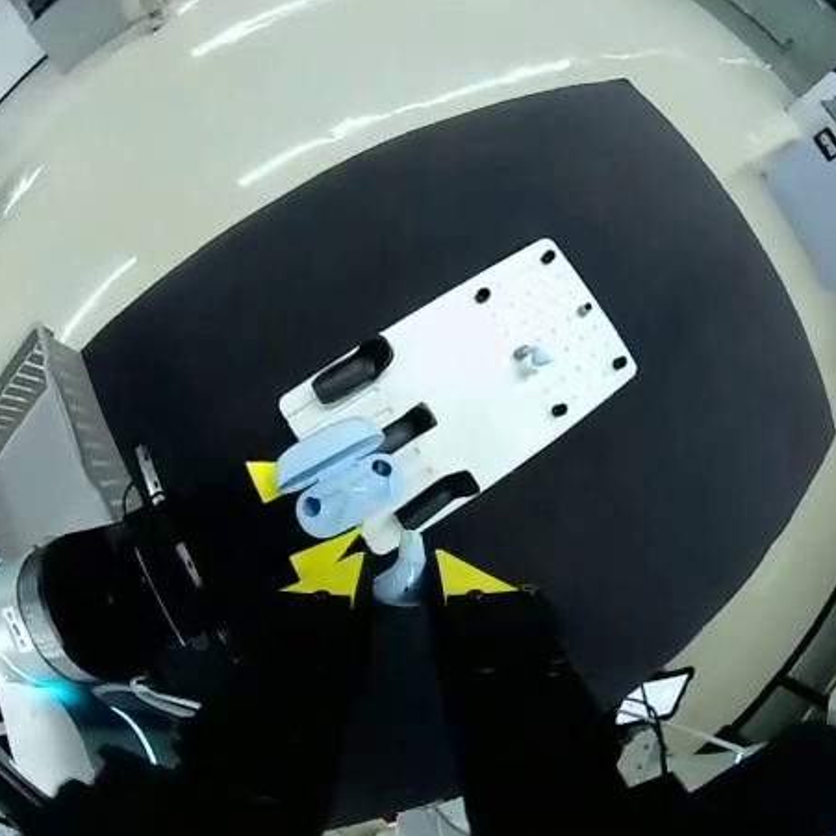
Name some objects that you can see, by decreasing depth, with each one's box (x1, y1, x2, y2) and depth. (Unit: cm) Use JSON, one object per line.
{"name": "small gray plastic part", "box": [513, 345, 552, 374], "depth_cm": 32.7}
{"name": "white perforated board", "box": [280, 239, 638, 554], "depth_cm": 32.7}
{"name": "light blue plastic part", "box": [274, 417, 400, 539], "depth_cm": 15.8}

